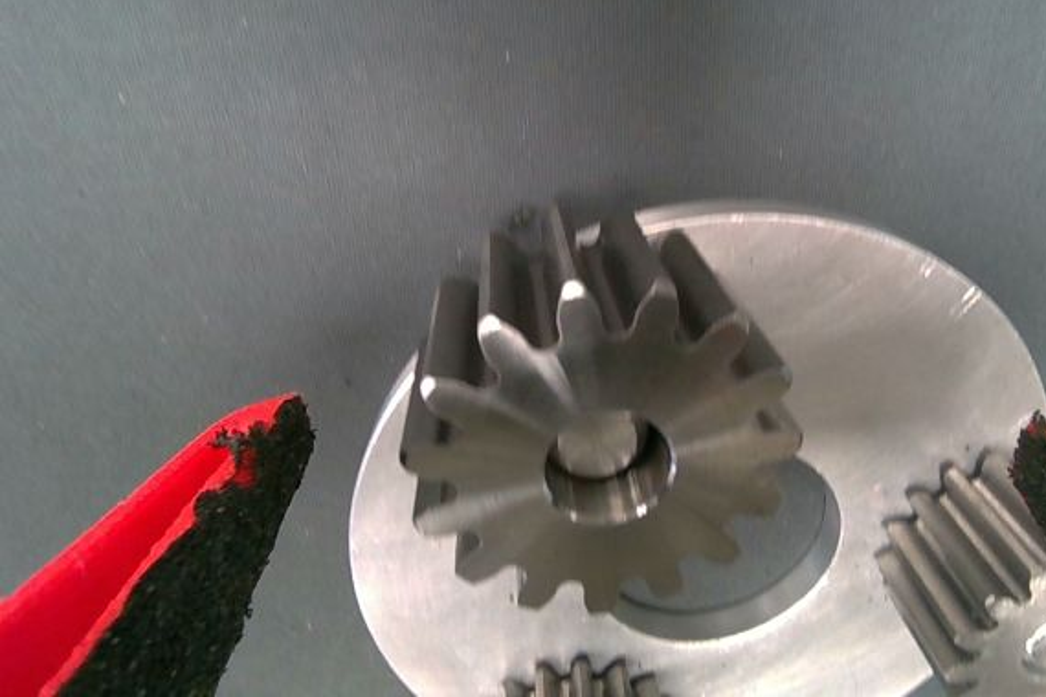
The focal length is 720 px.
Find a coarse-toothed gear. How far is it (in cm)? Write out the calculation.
Location: (597, 417)
Opposite edges: (434, 535), (733, 303)
Size in the image = sqrt((733 - 434)^2 + (535 - 303)^2) = 378 px
Real size: about 4.8 cm
Depth = focal length * real size / size in the image = 720 * 4.8 / 378 = 9.1 cm
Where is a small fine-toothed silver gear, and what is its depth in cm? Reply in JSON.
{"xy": [993, 615], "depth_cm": 11.6}
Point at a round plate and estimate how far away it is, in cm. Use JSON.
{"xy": [914, 375], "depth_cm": 12.4}
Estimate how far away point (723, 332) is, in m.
0.080
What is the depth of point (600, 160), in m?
0.115
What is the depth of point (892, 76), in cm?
11.5
